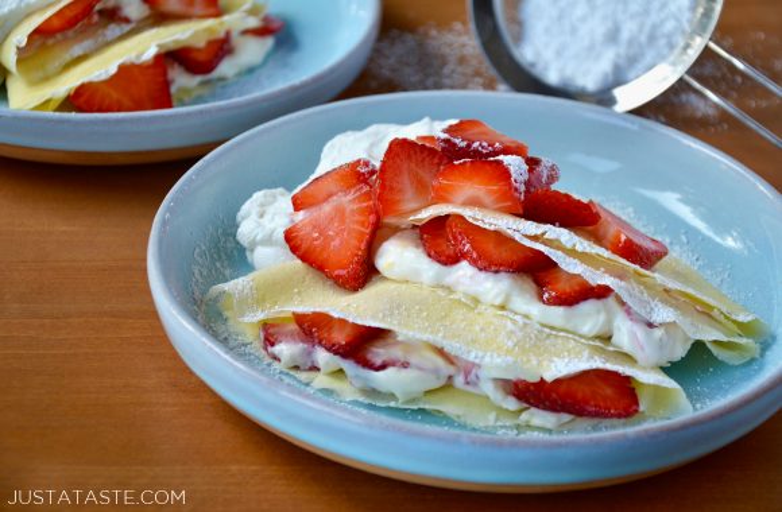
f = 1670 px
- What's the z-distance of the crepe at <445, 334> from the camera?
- 19.9 inches
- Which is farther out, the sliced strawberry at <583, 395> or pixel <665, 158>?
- pixel <665, 158>
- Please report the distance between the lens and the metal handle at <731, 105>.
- 26.2 inches
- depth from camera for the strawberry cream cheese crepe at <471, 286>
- 20.4 inches
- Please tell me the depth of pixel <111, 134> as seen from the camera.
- 24.7 inches
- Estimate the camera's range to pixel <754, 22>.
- 33.3 inches
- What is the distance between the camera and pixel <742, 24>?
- 33.2 inches
